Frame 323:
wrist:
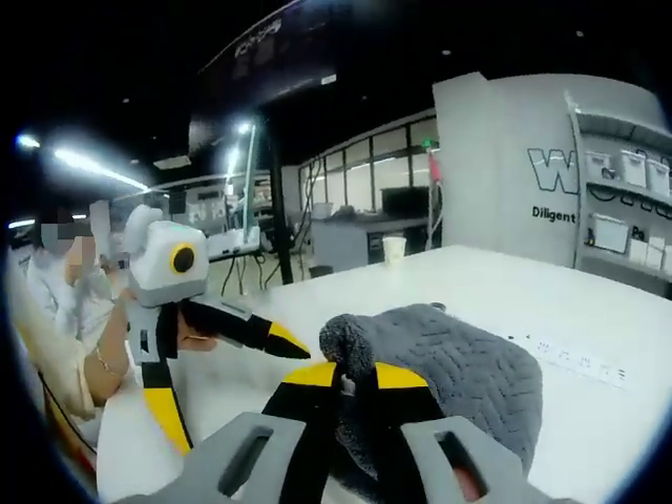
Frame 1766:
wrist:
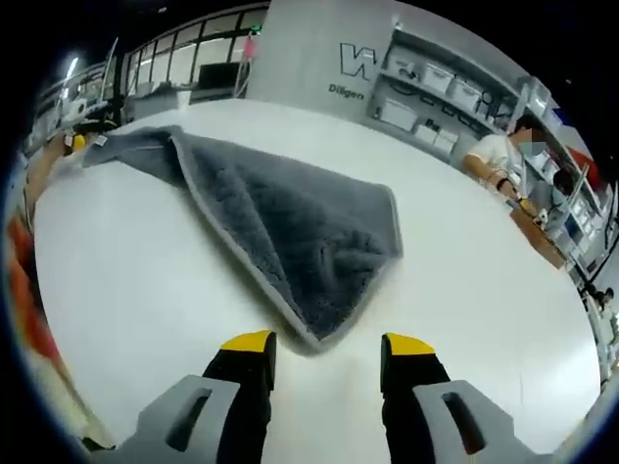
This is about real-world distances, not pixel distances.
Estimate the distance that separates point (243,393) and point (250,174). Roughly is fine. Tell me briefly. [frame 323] My estimate is 38cm.
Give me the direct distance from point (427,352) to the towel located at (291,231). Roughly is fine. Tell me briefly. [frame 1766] It comes to 14cm.
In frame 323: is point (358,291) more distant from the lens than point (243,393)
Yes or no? yes
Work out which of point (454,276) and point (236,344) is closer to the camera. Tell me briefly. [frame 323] I'd say point (236,344).
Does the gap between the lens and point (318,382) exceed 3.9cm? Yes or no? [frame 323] yes
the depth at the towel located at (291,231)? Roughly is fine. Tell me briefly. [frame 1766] Somewhere near 18cm.
